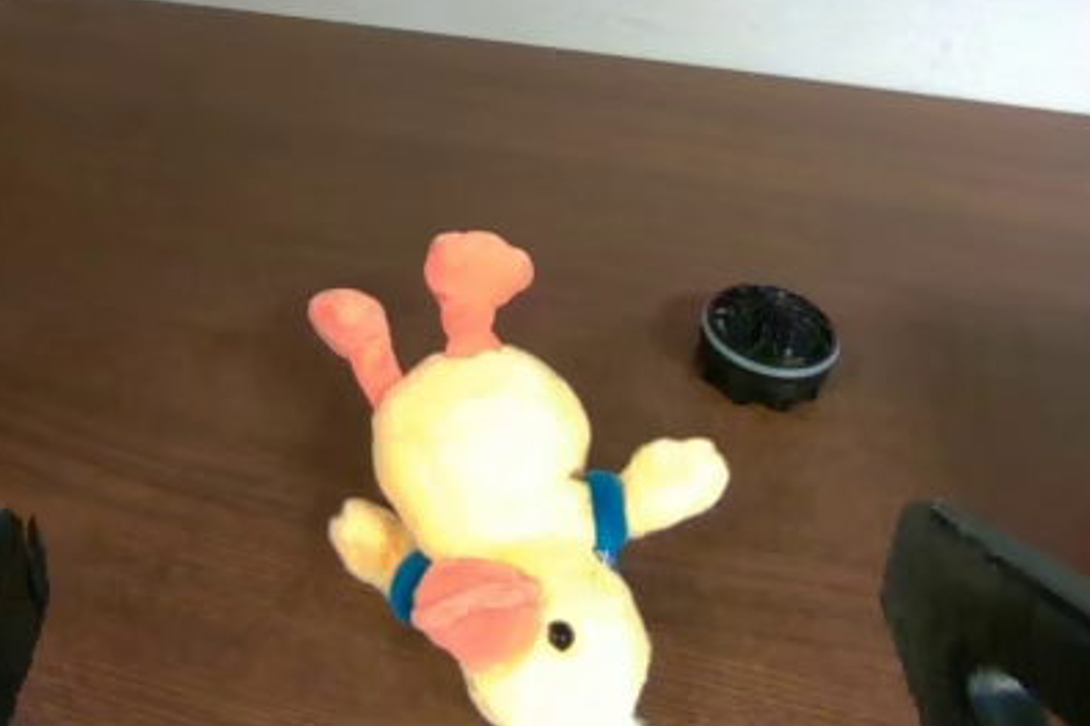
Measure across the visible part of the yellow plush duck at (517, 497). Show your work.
Actual span ≈ 14.5 cm
Edges: (317, 295), (642, 624)
Span in the image = √((642 − 317)² + (624 − 295)²) = 462 px
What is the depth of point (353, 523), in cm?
26.1
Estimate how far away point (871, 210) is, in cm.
46.7
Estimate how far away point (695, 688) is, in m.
0.254
